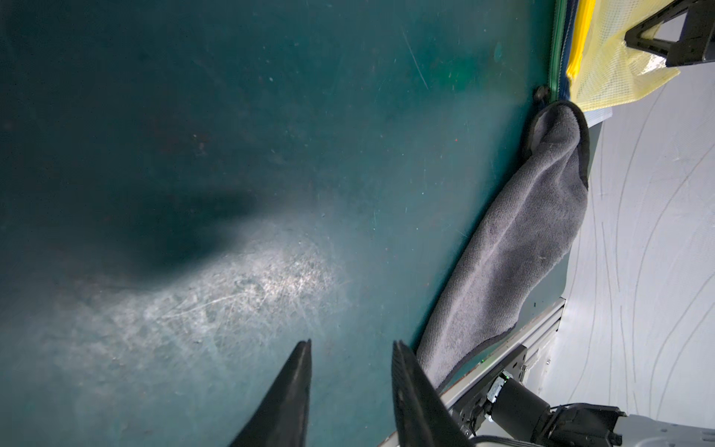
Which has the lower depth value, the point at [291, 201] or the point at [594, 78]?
The point at [291, 201] is nearer the lens.

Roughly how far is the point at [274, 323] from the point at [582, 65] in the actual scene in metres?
It comes to 0.382 meters.

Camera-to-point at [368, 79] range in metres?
Maybe 0.146 meters.

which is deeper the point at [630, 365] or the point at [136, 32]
The point at [630, 365].

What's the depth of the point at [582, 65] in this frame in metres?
0.269 meters.

